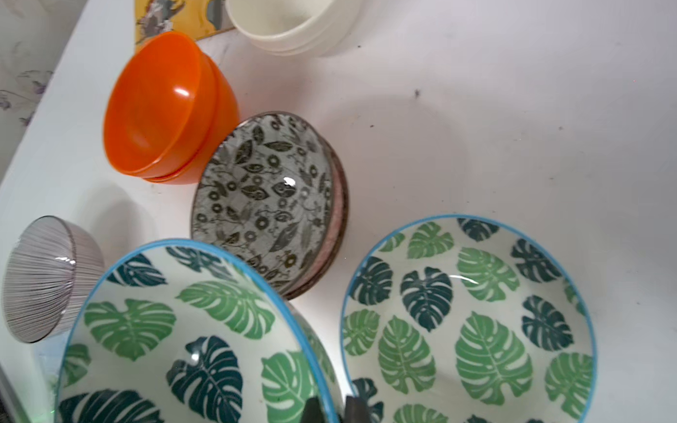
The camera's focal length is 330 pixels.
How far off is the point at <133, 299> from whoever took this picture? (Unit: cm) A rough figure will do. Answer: 12cm
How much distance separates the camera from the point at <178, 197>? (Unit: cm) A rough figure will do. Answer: 34cm
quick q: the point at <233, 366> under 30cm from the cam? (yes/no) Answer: yes
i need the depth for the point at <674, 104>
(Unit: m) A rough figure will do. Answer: 0.20m
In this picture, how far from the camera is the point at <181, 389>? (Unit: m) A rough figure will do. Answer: 0.14m
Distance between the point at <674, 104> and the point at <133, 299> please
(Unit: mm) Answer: 301mm
